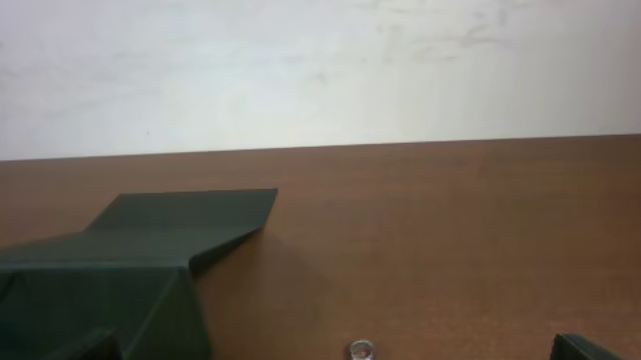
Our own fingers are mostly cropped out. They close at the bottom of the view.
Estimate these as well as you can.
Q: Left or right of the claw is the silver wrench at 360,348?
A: Going by the photo, right.
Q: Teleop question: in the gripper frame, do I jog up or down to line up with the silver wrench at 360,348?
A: Shift down.
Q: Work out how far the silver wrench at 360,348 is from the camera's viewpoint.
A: 33.1 centimeters or so.
